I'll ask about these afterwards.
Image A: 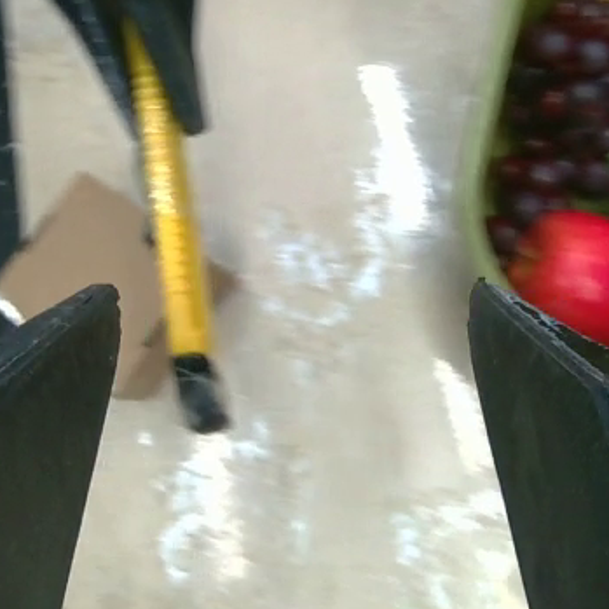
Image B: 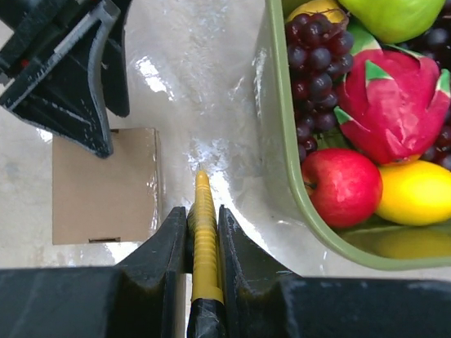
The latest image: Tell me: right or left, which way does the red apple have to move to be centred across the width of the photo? left
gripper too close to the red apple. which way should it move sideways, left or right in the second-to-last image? left
